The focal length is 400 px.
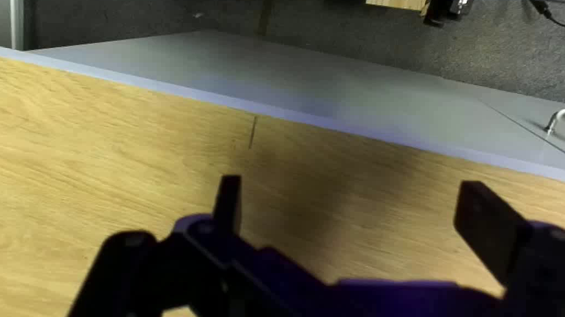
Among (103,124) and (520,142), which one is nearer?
(103,124)

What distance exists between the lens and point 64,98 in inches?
12.39

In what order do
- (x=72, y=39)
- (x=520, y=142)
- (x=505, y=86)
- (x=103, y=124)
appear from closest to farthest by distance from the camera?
(x=103, y=124)
(x=520, y=142)
(x=505, y=86)
(x=72, y=39)

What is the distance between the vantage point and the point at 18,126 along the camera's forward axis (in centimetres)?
32.8

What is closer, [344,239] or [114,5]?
[344,239]

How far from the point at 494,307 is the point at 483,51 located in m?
1.290

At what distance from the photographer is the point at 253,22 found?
1.255 metres

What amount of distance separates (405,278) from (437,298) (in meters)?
0.248

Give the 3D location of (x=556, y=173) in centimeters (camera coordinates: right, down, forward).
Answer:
(19.0, 1.0, 28.9)

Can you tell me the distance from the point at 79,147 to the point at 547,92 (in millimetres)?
1306

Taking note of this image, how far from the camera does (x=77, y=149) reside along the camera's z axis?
1.076 ft

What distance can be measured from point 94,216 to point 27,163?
0.239 ft

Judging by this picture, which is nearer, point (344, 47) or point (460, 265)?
point (460, 265)

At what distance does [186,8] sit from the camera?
127.0cm

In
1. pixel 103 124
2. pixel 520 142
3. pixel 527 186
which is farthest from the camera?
pixel 520 142

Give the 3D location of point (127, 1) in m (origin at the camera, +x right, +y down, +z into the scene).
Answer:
(-0.506, -0.512, 1.290)

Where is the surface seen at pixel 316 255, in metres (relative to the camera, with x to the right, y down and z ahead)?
(0.027, 0.079, 0.330)

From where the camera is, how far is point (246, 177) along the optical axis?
0.316m

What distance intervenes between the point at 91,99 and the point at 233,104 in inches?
4.50

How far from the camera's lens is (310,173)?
0.307 meters

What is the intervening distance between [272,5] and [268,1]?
17 mm

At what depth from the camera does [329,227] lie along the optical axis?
320 millimetres

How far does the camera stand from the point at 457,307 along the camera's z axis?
9.1 cm
